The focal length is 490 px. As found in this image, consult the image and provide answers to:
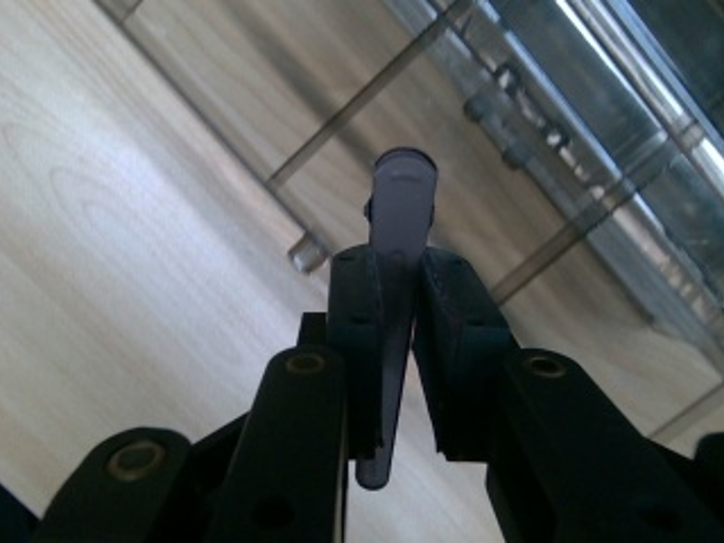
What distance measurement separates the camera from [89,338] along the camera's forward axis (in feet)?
0.776

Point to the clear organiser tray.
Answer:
(670,170)

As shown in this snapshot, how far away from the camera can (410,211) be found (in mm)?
91

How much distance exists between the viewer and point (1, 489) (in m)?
0.297

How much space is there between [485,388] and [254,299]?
170 millimetres

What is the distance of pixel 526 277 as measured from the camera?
228 millimetres

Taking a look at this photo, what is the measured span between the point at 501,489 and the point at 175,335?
0.649 ft

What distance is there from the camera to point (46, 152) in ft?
0.745

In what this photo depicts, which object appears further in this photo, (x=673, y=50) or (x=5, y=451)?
(x=5, y=451)

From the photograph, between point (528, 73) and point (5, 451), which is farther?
point (5, 451)

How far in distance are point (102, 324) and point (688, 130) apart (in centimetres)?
28.5

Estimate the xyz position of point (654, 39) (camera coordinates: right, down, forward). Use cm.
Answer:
(12.8, -10.1, 21.4)

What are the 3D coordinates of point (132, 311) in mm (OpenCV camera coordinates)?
(-110, 19, 234)

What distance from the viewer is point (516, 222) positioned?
0.738 ft

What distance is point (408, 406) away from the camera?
237mm

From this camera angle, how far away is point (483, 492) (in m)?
0.240

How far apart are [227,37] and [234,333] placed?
0.136 metres
